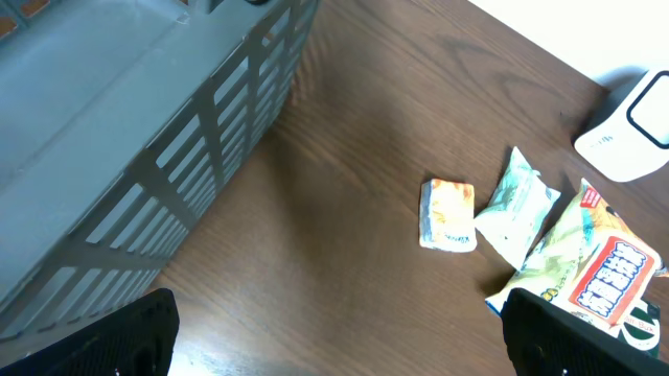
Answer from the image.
The separation between the fingertips and the pale green pouch measures 0.336 m.
Compared with the fingertips, the grey slatted plastic basket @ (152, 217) sits off to the side by 0.087 m left.
Along where the gripper points, the separation between its tips and the grey slatted plastic basket is 0.067 m.
